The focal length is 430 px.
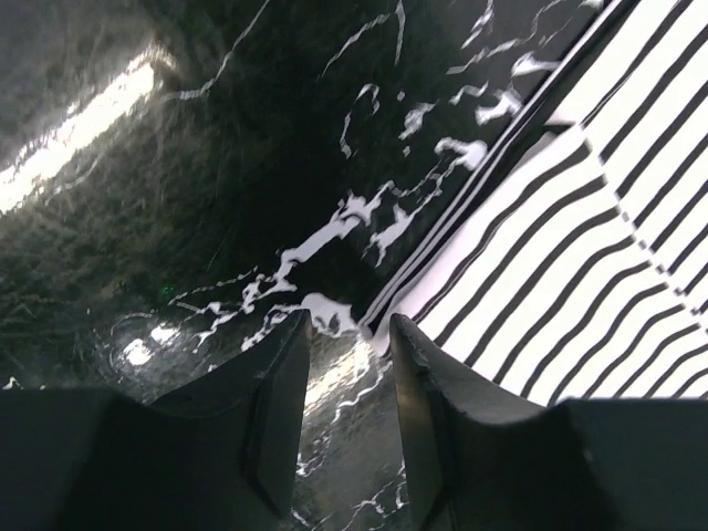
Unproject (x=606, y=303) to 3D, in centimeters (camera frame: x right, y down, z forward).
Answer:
(11.5, 1.6, 19.6)

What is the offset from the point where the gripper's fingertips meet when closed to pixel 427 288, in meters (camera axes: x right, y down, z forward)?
(0.029, -0.012, 0.015)

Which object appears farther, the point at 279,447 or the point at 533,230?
the point at 533,230

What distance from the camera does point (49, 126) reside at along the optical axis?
11.6 centimetres

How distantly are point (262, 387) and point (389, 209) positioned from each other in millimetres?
87

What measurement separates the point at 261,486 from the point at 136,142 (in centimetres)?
9.9

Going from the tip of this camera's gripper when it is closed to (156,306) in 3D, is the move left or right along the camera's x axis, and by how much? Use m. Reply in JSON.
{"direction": "left", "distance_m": 0.063}

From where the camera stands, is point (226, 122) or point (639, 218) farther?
point (639, 218)

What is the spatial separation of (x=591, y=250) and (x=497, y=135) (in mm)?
70

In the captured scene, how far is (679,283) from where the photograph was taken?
206mm

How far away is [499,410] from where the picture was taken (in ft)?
0.227

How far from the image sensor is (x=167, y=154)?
4.96 inches

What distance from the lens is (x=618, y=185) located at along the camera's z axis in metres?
0.176

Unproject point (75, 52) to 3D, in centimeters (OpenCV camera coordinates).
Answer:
(-7.4, -5.7, 11.2)

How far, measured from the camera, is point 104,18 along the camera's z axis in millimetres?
111

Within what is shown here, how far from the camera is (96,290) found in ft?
0.436

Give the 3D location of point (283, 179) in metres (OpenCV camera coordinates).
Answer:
(-0.023, -0.029, 0.138)

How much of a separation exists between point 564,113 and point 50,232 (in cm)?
17.6

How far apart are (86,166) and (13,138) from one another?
0.058 ft

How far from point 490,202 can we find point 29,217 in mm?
149

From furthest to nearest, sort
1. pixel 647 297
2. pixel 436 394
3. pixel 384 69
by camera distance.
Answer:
pixel 647 297 > pixel 384 69 > pixel 436 394

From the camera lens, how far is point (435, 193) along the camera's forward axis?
0.155m

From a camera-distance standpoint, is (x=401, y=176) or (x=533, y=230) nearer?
(x=401, y=176)

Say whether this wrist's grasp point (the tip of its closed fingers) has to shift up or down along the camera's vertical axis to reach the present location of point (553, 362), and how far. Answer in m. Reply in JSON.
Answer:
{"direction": "down", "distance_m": 0.024}

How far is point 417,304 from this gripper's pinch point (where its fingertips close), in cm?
3.1

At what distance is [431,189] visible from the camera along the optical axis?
154 millimetres

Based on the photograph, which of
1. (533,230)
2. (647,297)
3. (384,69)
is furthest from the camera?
(647,297)
